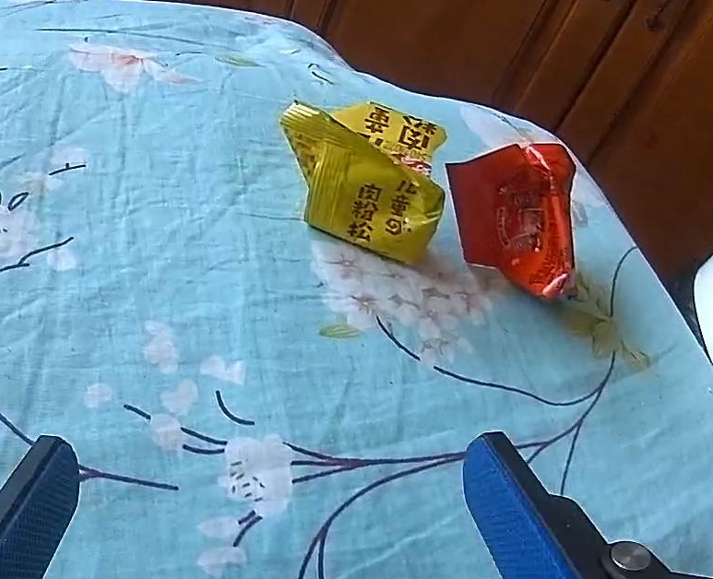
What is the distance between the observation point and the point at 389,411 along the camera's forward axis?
0.602 ft

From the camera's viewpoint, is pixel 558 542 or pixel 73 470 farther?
pixel 73 470

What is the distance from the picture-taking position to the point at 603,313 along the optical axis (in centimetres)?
25.8

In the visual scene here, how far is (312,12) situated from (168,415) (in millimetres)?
817

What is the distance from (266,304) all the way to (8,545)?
0.420 ft

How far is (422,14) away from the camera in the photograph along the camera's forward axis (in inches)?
29.56

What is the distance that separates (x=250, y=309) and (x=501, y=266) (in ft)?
0.369

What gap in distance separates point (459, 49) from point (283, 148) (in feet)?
1.983

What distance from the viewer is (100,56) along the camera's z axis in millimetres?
254

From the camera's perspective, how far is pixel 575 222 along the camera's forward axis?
0.980 feet

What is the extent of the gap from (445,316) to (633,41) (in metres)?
0.623

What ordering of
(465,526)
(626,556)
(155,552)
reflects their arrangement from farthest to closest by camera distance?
1. (465,526)
2. (155,552)
3. (626,556)

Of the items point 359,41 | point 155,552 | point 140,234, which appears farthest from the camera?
point 359,41

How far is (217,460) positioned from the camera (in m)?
0.152

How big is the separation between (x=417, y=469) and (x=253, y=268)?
0.290ft

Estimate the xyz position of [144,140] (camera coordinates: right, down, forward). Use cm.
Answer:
(-8.7, -6.3, 22.4)

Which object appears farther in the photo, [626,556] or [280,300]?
[280,300]

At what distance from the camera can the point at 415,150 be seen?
0.684 feet

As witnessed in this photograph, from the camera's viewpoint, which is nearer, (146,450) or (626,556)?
(626,556)

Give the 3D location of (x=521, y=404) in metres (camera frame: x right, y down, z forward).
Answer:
(0.062, 0.042, 0.205)

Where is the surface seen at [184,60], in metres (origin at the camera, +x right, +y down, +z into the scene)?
(-0.087, -0.121, 0.275)

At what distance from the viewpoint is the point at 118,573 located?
122 millimetres

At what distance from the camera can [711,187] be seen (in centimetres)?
68.8
